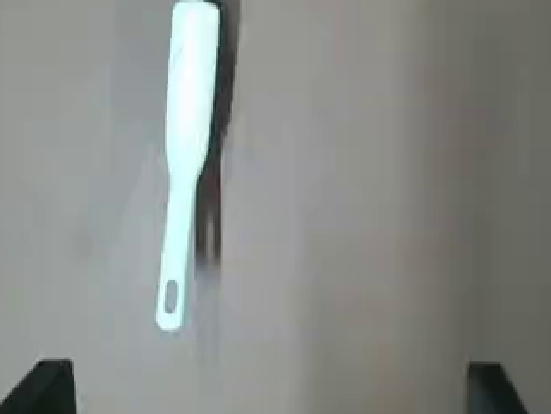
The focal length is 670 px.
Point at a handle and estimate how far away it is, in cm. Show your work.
Location: (179, 207)
Edge pixels: (168, 331), (182, 184)
Size in pixels = sqrt((182 - 168)^2 + (331 - 184)^2) = 148 px
Actual size ≈ 12.4 cm
Distance = focal length * actual size / size in pixels = 670 * 12.4 / 148 = 56.1 cm
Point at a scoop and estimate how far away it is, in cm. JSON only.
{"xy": [194, 26], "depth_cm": 55.8}
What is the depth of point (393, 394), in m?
0.654
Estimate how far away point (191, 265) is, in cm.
63.9
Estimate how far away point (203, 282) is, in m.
0.641
